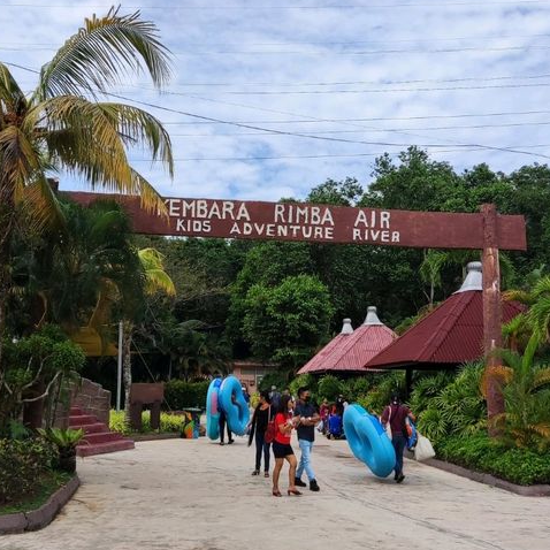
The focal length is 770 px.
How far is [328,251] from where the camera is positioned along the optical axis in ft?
150

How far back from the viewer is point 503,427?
14833 millimetres

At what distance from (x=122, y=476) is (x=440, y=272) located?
3152 centimetres

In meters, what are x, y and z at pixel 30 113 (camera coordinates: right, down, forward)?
(-3.63, -2.40, 11.37)

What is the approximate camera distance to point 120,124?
1157 centimetres

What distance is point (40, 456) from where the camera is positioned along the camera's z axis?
10.6m

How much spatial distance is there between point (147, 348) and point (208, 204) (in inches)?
1106

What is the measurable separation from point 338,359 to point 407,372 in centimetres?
746

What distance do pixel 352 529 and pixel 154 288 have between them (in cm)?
1892

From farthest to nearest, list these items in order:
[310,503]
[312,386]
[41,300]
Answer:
[312,386] → [41,300] → [310,503]

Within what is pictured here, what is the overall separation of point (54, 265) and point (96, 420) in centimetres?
787

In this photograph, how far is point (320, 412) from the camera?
31707 millimetres

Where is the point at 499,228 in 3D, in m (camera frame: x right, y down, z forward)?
(4.77, -0.99, 16.67)

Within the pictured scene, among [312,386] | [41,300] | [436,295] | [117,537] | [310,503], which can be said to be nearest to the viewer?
[117,537]

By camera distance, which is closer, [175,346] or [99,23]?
[99,23]

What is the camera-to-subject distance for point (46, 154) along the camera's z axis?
1252 cm

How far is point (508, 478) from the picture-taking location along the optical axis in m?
13.7

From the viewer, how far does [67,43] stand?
11672 mm

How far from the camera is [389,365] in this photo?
2073 centimetres

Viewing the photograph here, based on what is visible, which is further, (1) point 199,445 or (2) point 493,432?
(1) point 199,445

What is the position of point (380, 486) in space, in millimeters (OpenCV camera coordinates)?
(1850, 3717, 13678)

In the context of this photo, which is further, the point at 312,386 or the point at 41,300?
the point at 312,386

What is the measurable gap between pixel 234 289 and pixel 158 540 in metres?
38.8
